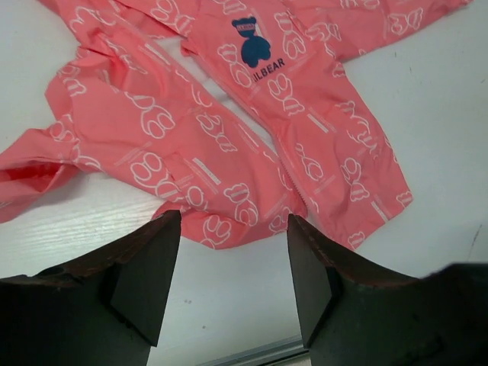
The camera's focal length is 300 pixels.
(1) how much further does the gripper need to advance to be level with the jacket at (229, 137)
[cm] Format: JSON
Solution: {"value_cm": 22.1}
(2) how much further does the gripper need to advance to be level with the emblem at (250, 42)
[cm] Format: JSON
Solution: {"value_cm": 35.1}
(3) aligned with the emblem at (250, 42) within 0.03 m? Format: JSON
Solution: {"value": false}
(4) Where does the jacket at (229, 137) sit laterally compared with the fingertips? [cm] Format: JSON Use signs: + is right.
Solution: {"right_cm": -1.6}
